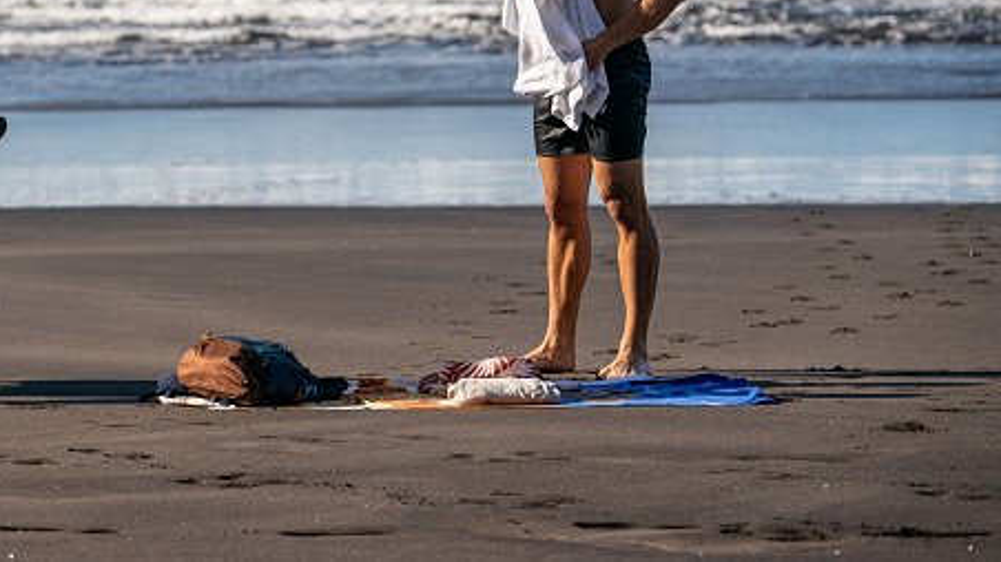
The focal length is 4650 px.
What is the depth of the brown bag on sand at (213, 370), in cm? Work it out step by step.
Edge pixels: (174, 370), (259, 370)
True span ≈ 23.0 cm
Span in pixels = 259 − 174 = 85 px
Distance = focal length × true span ÷ span in pixels = 4650 × 23.0 ÷ 85 = 1258.2 cm
